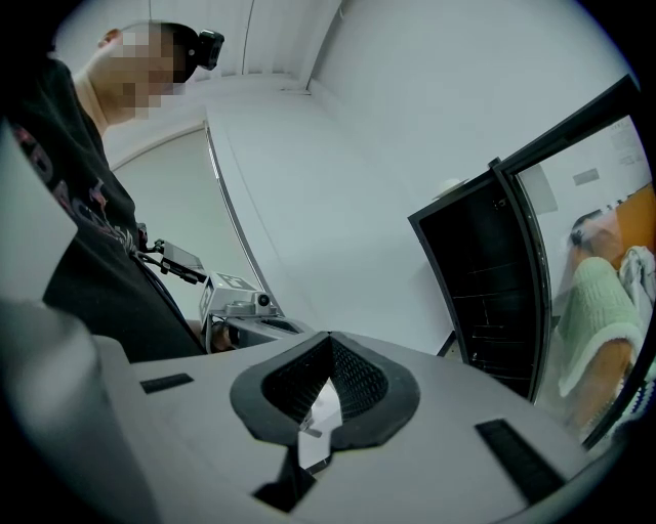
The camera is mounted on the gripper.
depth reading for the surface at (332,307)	74.0 cm.
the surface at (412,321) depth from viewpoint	84.9 cm.
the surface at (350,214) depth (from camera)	89.6 cm.
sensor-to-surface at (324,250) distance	79.8 cm.
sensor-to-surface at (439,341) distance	87.4 cm.
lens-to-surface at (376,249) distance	89.0 cm.
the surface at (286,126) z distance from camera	95.2 cm.
